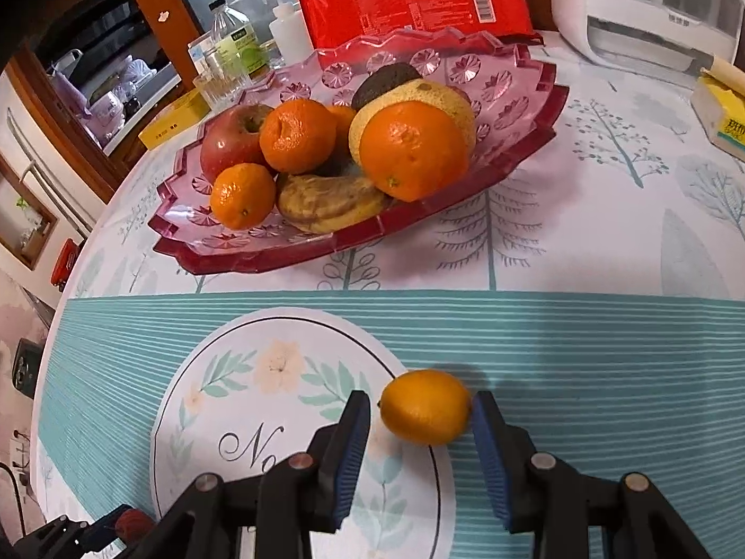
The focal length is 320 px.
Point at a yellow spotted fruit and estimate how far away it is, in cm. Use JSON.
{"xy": [426, 405], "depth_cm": 11.7}
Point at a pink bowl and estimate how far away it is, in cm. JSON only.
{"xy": [517, 101], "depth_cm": 16.0}
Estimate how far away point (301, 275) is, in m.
0.19
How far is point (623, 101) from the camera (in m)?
0.23
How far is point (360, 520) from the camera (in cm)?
12.4
